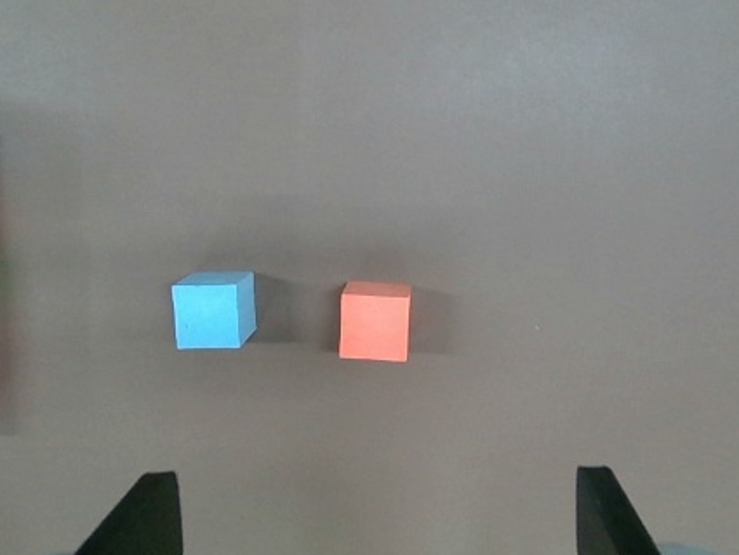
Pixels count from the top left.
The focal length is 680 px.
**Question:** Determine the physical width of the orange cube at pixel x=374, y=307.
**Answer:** 59 millimeters

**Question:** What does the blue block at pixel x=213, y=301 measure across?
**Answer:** 72 millimeters

